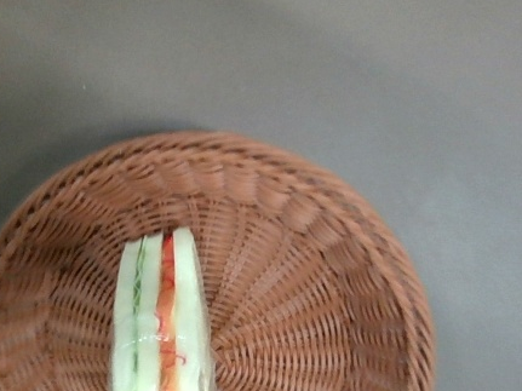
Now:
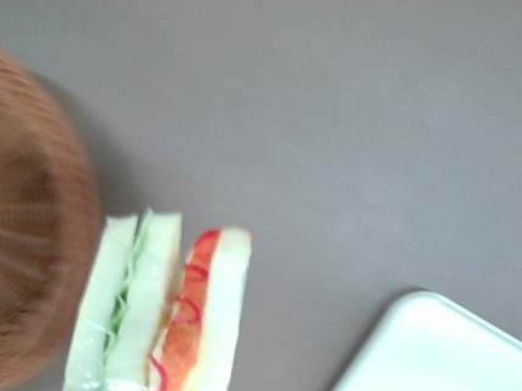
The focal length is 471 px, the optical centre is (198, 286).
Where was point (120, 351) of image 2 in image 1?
moved
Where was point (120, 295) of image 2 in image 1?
moved
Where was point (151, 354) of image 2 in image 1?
moved
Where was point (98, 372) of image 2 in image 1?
moved
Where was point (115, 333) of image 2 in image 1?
moved
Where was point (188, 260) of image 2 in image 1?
moved
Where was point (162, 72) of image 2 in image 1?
[509, 210]
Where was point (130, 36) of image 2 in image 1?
[479, 167]
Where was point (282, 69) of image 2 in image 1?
out of view
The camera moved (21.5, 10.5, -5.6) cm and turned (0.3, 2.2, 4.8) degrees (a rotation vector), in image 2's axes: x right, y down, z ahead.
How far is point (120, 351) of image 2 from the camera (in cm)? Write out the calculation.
Same point in image 1: it moved, so can't triangulate
Estimated depth ≈ 11.3 cm
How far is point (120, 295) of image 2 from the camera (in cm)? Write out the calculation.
Same point in image 1: it moved, so can't triangulate
Estimated depth ≈ 12.3 cm
